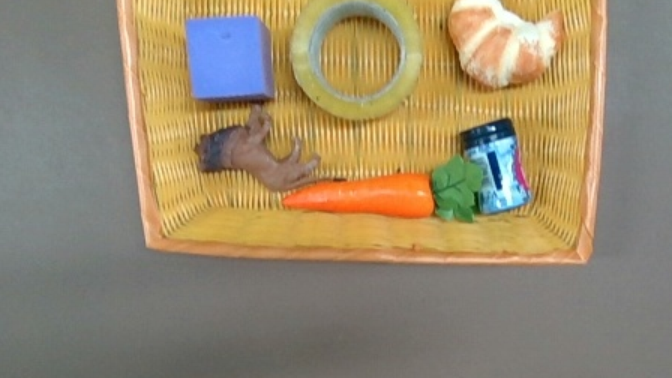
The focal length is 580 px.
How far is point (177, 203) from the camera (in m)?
0.519
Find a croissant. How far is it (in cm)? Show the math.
Pixel: (506, 50)
Endpoints: (453, 6), (548, 63)
Size in pixels = √((548 - 453)² + (63 - 6)²) = 111 px
True size ≈ 9.4 cm
Depth = focal length · true size / size in pixels = 580 · 9.4 / 111 = 49.1 cm
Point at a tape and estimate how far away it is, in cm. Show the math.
Pixel: (350, 0)
Endpoints: (291, 51), (422, 51)
Size in pixels = 422 - 291 = 131 px
True size ≈ 11.0 cm
Depth = focal length · true size / size in pixels = 580 · 11.0 / 131 = 48.7 cm
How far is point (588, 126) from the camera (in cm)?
49.1
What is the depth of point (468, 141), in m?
0.516
